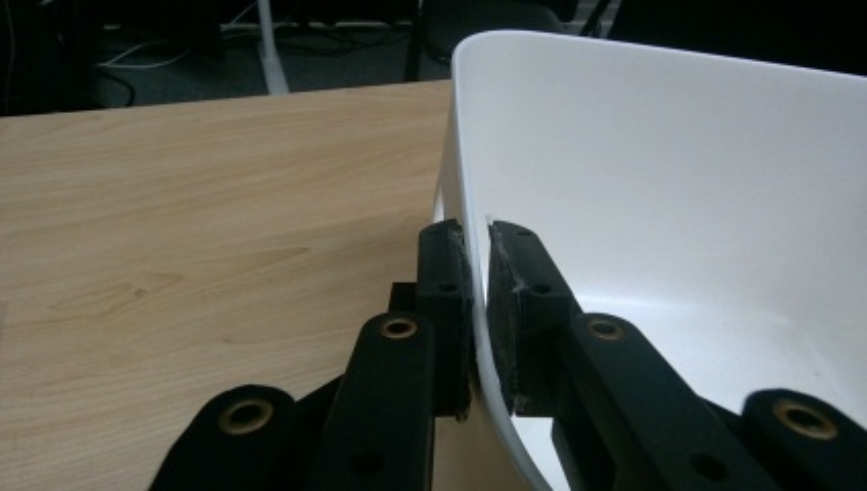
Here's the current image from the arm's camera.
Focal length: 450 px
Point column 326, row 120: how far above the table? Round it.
0 cm
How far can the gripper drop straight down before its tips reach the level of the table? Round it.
12 cm
